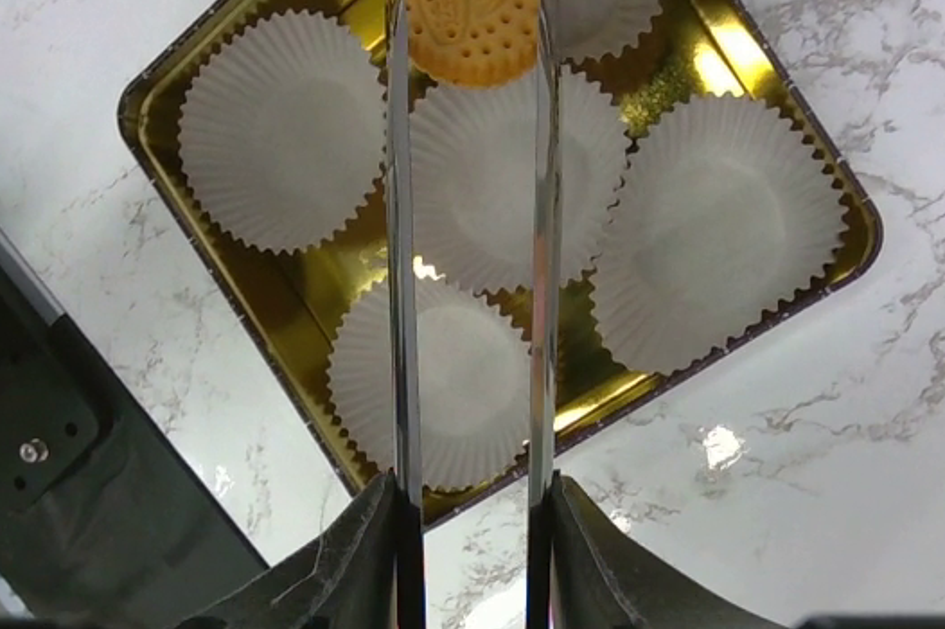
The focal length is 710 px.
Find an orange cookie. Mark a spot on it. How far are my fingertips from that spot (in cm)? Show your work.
Where the fingertips would meet: at (474, 495), depth ≈ 14.9 cm
Orange cookie: at (473, 13), depth ≈ 18.9 cm
Ahead = object depth − fingertip depth = 18.9 − 14.9 = 4.0 cm
Right of the fingertips ≈ -0.1 cm
Down from the fingertips ≈ -12.5 cm
Total distance = √(ahead² + right² + down²) = √(4.0² + (-0.1)² + (-12.5)²) = 13.1 cm
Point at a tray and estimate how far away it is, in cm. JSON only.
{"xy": [705, 45], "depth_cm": 20.1}
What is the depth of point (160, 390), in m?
0.299
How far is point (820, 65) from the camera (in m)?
0.221
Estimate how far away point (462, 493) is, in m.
0.235
